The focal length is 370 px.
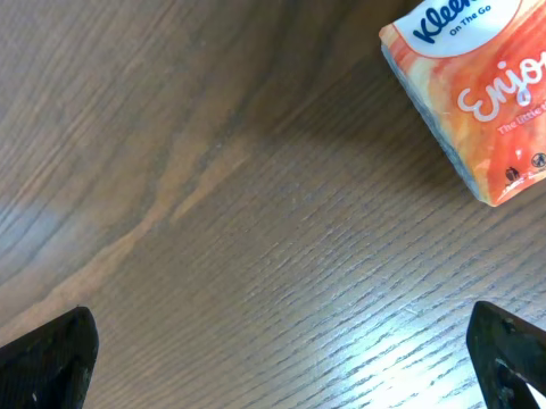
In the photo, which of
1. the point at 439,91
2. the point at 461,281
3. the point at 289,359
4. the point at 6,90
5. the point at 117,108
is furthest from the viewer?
the point at 6,90

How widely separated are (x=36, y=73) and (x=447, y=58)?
0.774 feet

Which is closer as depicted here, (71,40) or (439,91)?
(439,91)

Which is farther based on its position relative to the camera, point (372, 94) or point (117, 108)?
point (117, 108)

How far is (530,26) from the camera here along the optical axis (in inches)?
4.25

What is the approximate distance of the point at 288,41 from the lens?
169 millimetres

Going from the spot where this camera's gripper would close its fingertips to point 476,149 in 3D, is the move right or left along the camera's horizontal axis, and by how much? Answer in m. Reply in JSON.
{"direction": "right", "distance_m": 0.065}

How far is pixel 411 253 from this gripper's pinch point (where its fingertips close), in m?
0.09

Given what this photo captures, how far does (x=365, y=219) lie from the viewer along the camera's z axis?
0.16 metres

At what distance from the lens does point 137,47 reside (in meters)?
0.20

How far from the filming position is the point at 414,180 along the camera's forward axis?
0.15 m

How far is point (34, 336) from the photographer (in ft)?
0.25

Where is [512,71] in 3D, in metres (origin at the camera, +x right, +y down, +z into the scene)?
(0.073, -0.041, 0.110)

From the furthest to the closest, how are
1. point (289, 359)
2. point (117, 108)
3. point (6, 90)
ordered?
point (6, 90)
point (117, 108)
point (289, 359)

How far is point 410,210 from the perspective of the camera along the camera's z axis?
0.515ft

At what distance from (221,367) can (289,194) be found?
10.3cm

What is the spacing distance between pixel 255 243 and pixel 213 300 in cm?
4.1

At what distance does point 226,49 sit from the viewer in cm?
18.1

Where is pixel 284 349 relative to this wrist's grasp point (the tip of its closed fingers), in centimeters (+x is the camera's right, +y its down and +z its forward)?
(0.6, 3.8, 9.0)

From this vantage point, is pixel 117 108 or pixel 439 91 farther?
pixel 117 108

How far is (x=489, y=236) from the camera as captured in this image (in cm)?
14.7

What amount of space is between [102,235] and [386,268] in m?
0.16

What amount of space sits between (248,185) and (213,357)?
0.10 m

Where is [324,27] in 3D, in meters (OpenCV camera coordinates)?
(0.023, -0.078, 0.162)

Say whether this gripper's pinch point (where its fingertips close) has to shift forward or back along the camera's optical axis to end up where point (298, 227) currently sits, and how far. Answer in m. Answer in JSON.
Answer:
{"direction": "forward", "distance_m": 0.081}

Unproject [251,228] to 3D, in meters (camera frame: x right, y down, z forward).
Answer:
(-0.010, 0.012, 0.185)

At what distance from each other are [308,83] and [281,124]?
0.02m
